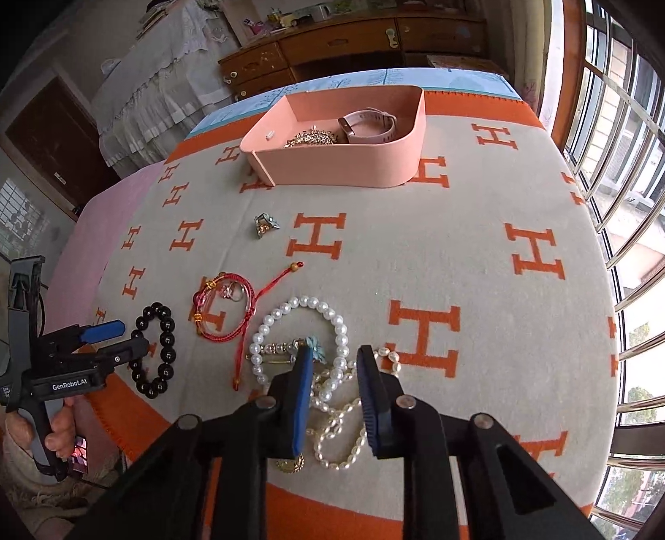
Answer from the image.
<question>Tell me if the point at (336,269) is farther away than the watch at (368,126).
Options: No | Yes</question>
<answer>No</answer>
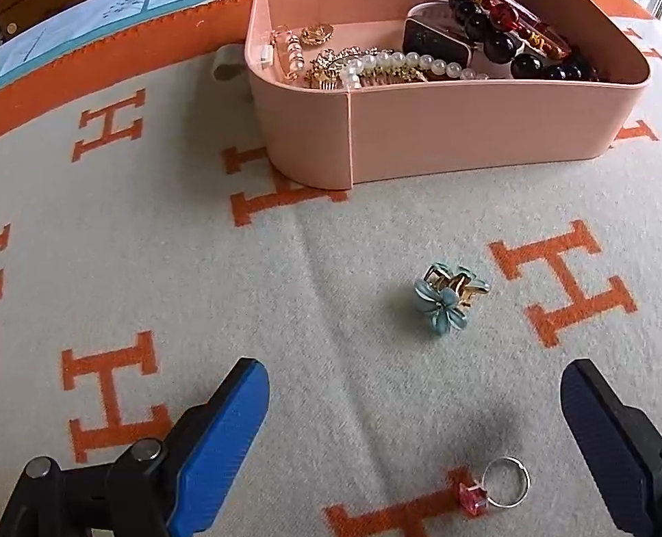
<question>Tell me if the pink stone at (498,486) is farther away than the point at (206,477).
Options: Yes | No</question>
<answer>Yes</answer>
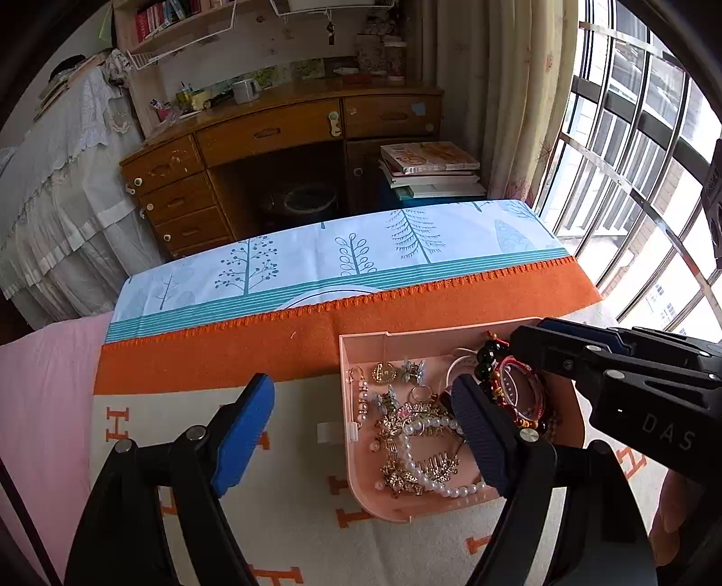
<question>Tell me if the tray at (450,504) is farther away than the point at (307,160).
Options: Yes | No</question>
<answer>No</answer>
